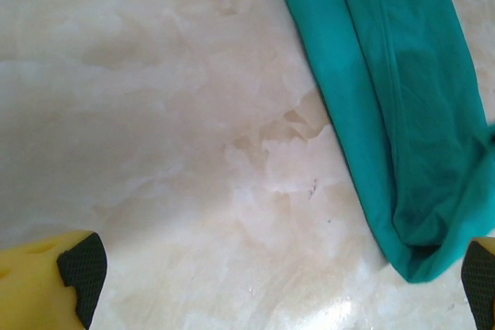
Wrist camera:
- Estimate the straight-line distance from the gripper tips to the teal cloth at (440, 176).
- About 0.185 m from the teal cloth at (440, 176).
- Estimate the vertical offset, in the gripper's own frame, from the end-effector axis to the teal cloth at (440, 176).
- Go 0.069 m down.
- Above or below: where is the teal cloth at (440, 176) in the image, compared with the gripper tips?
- In the image, the teal cloth at (440, 176) is above the gripper tips.
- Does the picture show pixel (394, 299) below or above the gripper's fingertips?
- Pixel (394, 299) appears below the gripper's fingertips in the picture.
